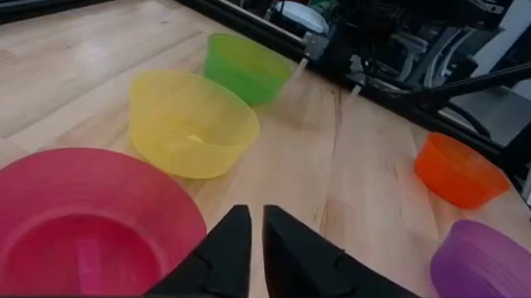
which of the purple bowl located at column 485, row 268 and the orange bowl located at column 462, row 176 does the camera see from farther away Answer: The orange bowl.
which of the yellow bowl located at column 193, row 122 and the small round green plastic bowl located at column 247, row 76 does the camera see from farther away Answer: The small round green plastic bowl.
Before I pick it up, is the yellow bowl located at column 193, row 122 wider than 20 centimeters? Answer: No.
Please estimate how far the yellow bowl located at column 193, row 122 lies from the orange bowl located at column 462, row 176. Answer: 33.2 centimeters.
